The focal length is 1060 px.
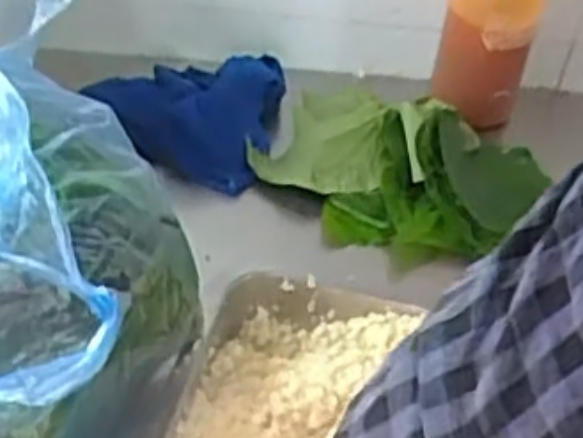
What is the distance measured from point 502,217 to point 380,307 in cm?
20.6

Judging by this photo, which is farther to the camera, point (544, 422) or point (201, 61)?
point (201, 61)

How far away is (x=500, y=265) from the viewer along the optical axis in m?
0.282

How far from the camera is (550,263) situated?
0.269m

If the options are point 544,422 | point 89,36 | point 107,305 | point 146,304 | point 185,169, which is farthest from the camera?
point 89,36

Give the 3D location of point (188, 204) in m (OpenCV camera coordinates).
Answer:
(-0.071, -0.010, 0.726)

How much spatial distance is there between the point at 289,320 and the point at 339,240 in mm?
108

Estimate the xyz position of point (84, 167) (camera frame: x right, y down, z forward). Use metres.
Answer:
(-0.102, -0.025, 0.517)

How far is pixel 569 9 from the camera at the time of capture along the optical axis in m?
0.861

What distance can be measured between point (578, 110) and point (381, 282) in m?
0.301

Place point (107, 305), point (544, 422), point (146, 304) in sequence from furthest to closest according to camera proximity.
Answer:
point (146, 304) > point (107, 305) > point (544, 422)

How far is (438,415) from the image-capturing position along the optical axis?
273mm

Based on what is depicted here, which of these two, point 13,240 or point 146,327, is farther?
point 146,327

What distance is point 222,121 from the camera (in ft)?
2.508

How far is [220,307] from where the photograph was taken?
1.982 feet

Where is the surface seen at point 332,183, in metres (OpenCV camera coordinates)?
(0.028, -0.025, 0.751)

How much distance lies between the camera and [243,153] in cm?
76.4

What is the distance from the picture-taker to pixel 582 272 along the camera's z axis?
0.856 ft

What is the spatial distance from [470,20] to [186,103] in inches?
8.53

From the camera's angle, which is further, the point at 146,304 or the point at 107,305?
the point at 146,304

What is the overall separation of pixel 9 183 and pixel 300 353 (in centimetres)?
21.9

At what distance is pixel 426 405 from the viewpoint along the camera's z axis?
27.6 centimetres

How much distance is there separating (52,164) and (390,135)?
0.314m
